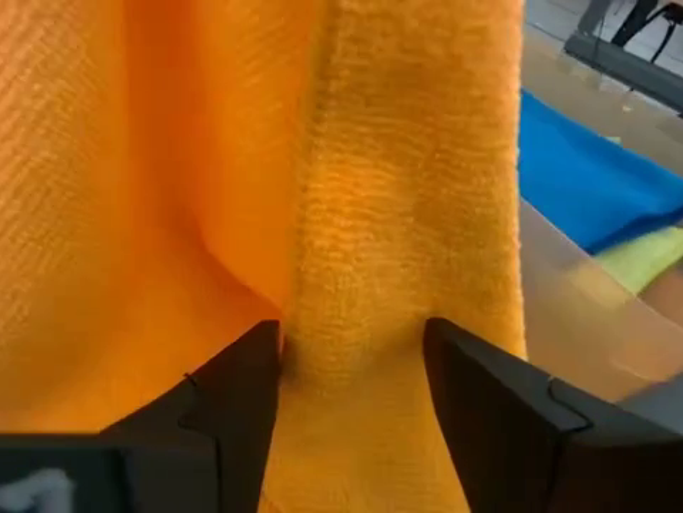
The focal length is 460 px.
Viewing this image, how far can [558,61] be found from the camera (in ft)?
1.039

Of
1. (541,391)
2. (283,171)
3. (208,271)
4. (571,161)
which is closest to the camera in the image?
(541,391)

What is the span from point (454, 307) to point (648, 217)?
0.194 metres

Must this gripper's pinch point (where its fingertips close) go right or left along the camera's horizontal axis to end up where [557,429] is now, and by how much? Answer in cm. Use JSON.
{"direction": "right", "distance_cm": 2.6}

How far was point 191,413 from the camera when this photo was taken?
60mm

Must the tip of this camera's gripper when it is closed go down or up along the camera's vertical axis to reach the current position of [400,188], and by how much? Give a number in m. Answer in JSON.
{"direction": "up", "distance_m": 0.032}

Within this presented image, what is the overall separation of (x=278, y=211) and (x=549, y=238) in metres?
0.091

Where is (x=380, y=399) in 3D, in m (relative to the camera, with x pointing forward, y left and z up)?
(0.104, -0.009, -0.032)

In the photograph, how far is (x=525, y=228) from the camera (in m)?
0.152

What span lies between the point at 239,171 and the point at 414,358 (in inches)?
2.25

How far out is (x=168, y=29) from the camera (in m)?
0.095

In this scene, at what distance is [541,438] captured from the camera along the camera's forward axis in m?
0.063

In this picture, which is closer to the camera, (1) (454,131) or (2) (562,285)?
(1) (454,131)

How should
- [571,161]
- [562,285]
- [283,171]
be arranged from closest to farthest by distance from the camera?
[283,171]
[562,285]
[571,161]

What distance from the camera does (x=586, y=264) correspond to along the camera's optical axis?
139 millimetres

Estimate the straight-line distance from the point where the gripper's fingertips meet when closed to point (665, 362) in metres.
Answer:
0.093

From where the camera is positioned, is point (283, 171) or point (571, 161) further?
point (571, 161)

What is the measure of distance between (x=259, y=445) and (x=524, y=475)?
43 millimetres

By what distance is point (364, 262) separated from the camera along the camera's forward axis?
93mm

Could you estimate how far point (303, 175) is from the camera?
0.089m

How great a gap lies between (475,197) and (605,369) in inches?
3.47

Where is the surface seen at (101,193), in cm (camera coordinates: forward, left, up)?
(9.6, 5.2, 1.4)

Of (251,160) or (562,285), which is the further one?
(562,285)

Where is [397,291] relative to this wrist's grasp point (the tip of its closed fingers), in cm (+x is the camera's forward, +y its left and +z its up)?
(-1.2, -1.0, 1.2)

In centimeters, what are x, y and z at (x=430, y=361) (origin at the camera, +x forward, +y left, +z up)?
(10.1, -1.9, -2.3)

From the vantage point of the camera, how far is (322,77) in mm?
84

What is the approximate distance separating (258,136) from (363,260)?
3.4 cm
